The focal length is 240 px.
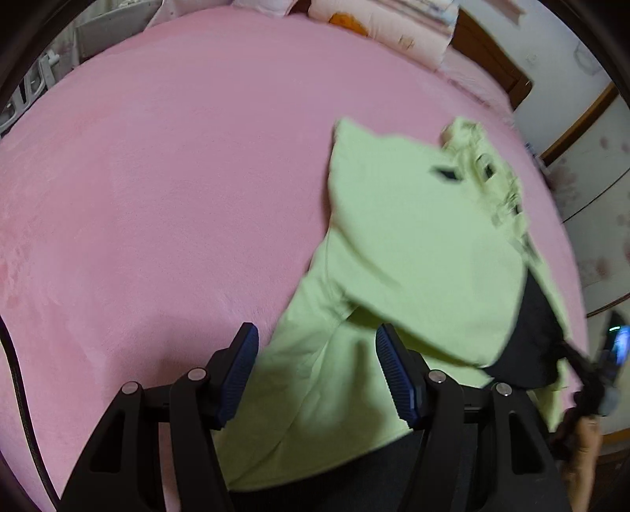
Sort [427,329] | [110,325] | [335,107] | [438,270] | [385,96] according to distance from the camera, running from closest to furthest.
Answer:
1. [110,325]
2. [427,329]
3. [438,270]
4. [335,107]
5. [385,96]

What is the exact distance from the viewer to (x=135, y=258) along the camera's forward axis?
0.398 feet

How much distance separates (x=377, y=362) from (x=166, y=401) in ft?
0.374

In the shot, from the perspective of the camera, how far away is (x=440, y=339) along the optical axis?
14.6 centimetres

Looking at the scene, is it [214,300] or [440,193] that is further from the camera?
[440,193]

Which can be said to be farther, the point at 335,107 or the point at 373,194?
the point at 335,107

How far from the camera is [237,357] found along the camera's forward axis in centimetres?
8.4

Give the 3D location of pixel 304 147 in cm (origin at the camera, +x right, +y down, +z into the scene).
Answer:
(-0.9, -11.3, 21.0)

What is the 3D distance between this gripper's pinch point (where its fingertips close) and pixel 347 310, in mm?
23

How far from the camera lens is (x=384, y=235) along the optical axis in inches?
6.86

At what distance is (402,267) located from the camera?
0.545ft

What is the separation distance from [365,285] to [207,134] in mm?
191

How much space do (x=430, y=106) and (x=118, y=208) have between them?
1.993 feet

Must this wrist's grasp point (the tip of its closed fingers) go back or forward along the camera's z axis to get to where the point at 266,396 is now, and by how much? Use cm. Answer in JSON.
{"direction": "back", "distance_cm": 2.3}

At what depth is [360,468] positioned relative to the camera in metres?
0.102

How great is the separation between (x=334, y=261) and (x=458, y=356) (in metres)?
0.116

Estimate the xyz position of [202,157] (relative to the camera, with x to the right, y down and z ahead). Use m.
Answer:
(-0.091, -0.090, 0.169)

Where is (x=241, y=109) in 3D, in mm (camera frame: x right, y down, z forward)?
(-80, -174, 218)

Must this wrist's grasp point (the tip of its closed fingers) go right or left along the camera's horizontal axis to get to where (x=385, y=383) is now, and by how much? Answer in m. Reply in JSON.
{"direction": "right", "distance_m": 0.043}

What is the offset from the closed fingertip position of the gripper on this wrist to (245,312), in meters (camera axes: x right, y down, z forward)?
(-0.038, -0.009, 0.000)

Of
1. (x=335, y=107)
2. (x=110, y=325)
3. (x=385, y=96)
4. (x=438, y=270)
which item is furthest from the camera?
(x=385, y=96)

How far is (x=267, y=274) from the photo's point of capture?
144 millimetres

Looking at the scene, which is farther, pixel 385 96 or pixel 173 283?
pixel 385 96

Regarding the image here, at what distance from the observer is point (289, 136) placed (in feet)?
0.698

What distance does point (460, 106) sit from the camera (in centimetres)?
58.1

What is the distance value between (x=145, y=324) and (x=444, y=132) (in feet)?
1.568

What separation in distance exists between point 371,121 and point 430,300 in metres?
0.260
